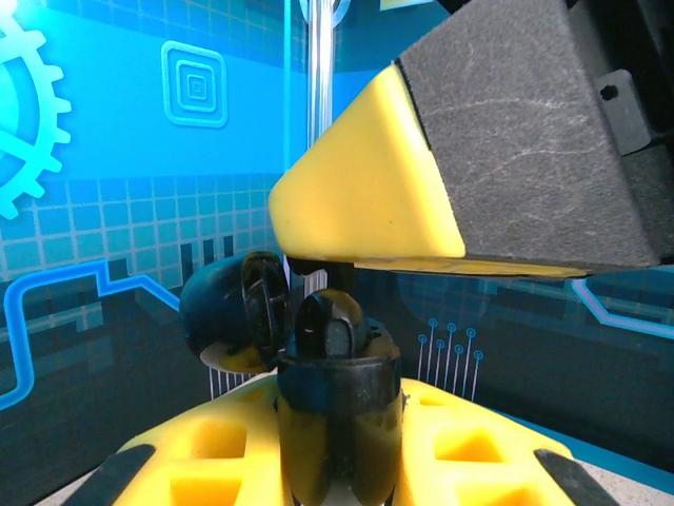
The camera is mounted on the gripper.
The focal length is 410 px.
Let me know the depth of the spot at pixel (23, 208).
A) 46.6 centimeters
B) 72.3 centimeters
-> A
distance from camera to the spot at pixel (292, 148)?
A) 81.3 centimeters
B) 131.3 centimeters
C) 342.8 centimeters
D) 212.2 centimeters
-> A
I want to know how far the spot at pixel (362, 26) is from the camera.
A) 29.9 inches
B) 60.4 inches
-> A
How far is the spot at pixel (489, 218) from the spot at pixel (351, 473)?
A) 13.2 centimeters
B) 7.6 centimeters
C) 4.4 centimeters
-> C
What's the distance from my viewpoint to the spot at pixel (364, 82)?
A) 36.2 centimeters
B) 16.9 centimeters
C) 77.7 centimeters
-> C
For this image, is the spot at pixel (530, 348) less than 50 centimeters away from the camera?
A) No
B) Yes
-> A
